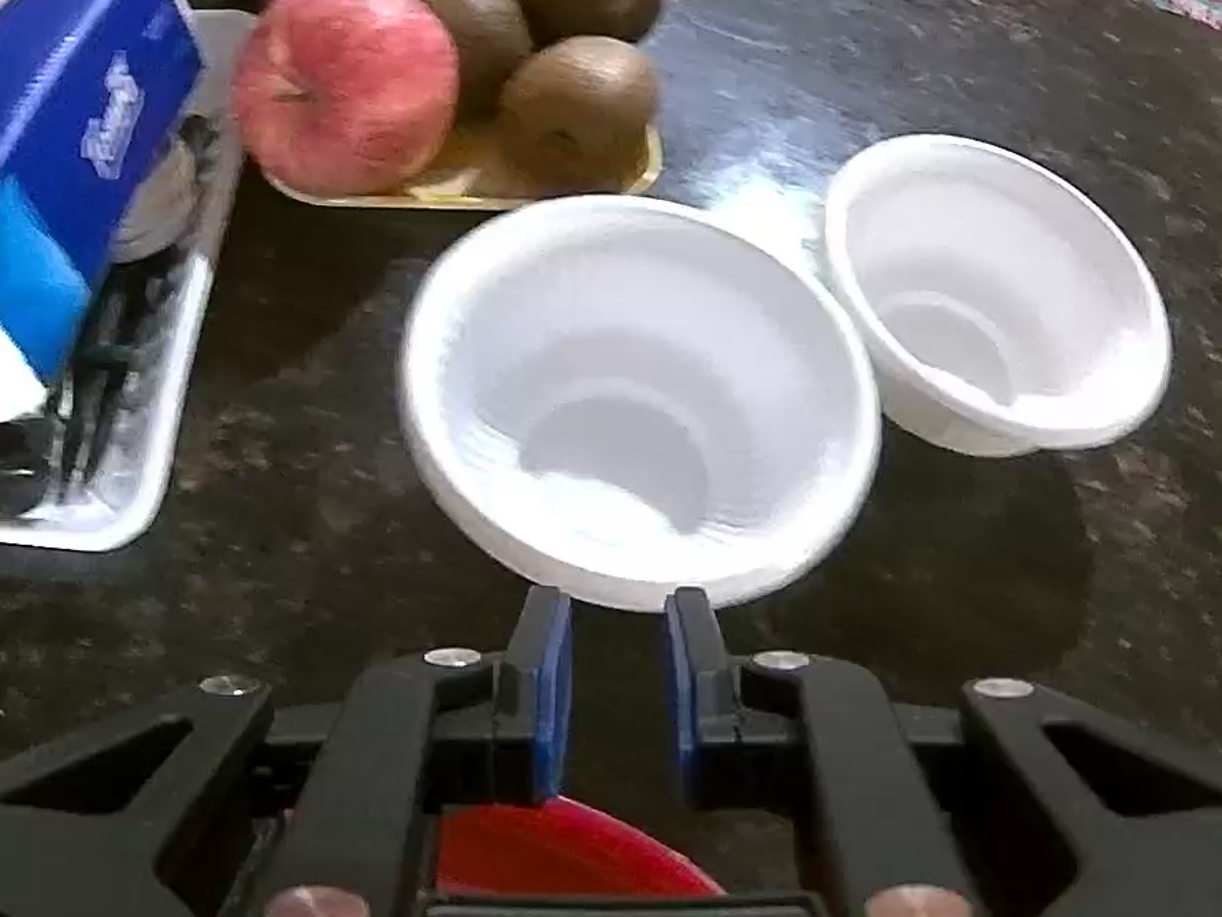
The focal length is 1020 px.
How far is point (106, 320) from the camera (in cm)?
32.1
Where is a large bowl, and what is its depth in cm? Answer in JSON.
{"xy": [638, 405], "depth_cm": 34.5}
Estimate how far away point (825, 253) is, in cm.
32.5
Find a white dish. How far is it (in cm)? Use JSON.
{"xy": [1010, 319], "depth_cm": 39.0}
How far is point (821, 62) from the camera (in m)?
0.495
